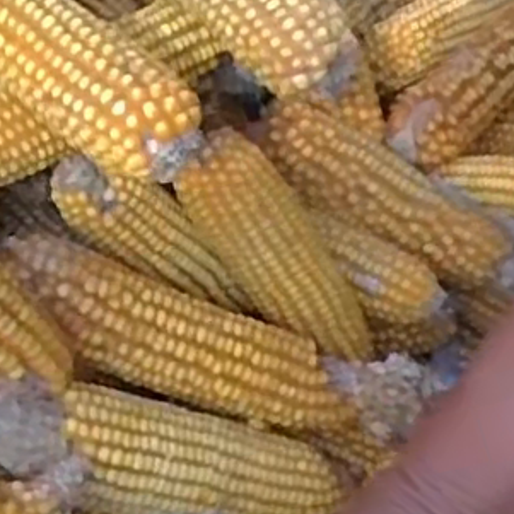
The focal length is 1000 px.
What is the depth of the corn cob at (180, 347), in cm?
46.8
